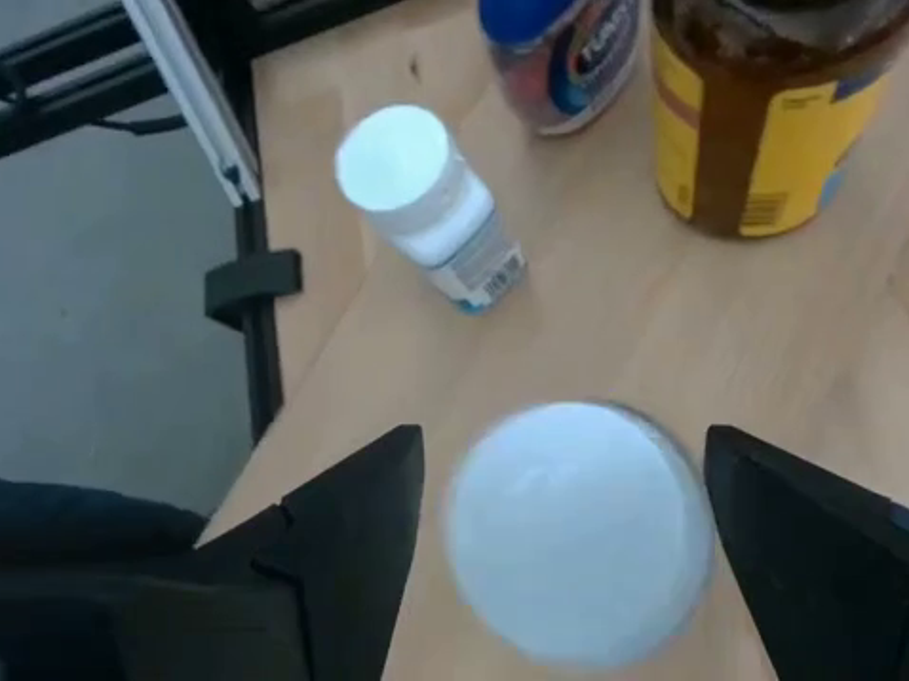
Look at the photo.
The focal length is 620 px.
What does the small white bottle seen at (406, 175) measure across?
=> Width-wise, the small white bottle seen at (406, 175) comes in at 3.6 centimetres.
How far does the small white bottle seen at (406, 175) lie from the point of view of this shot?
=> Relative to the camera, the small white bottle seen at (406, 175) sits at a depth of 19.5 centimetres.
